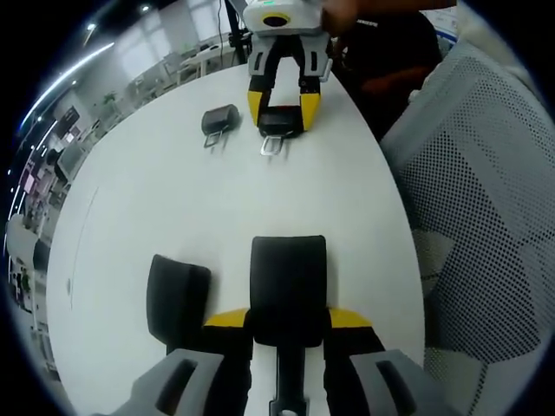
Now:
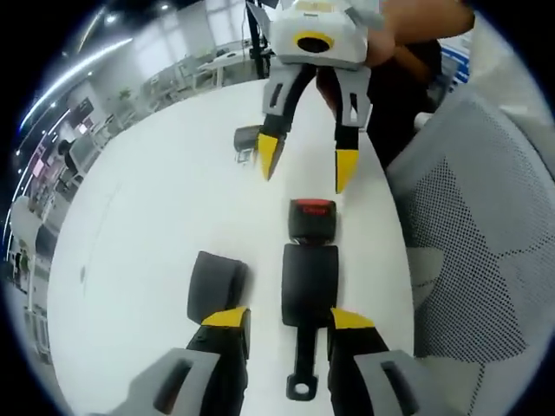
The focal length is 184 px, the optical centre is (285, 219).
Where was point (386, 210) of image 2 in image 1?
[384, 183]
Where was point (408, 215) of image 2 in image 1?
[411, 189]
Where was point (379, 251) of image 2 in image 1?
[379, 238]
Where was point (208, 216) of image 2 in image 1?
[167, 210]
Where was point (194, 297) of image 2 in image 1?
[152, 310]
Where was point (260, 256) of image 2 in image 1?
[223, 254]
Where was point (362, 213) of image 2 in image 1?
[353, 189]
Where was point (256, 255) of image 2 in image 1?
[218, 253]
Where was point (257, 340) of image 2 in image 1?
hidden
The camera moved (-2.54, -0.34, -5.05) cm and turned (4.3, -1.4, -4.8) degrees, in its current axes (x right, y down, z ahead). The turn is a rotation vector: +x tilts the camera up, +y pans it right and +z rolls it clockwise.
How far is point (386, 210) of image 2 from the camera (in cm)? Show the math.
In image 1: (384, 183)
Lens distortion: too large to triangulate
Depth ≈ 21.3 cm
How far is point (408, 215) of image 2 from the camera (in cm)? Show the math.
In image 1: (411, 189)
Lens distortion: too large to triangulate
Depth ≈ 22.2 cm
